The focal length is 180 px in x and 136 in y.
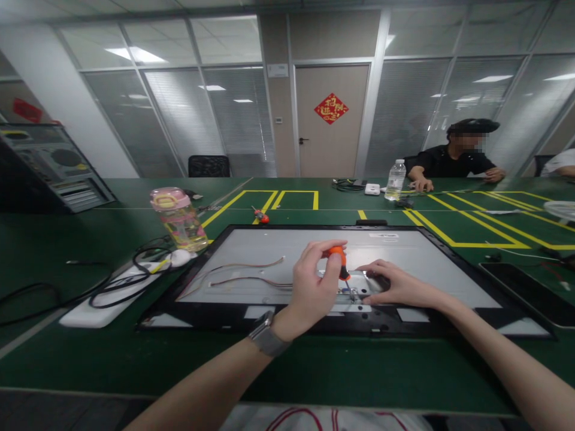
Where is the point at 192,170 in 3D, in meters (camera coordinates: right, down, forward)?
(-0.989, -0.644, 2.048)

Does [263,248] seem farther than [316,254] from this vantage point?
Yes

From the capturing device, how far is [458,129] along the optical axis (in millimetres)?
1118

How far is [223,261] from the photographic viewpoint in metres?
0.457

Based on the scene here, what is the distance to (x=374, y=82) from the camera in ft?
6.974

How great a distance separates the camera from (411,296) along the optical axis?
28.0 centimetres

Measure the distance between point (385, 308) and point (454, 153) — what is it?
5.450 ft

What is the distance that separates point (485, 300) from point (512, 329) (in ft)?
0.200

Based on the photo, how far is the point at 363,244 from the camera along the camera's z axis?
486 mm

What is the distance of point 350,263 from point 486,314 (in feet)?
0.773

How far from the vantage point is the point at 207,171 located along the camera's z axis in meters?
2.035

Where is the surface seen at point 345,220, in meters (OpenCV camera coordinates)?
(0.203, 0.025, 0.612)

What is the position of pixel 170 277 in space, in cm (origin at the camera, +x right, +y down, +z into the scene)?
(-24.5, 17.5, 43.3)

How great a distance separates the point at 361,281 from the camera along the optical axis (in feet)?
1.119

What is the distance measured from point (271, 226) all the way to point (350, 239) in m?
0.258

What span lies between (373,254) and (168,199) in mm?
492

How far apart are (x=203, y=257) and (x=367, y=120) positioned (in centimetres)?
313.7

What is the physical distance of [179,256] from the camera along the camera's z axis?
47.8 cm

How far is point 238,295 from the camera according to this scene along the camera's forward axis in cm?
36.3
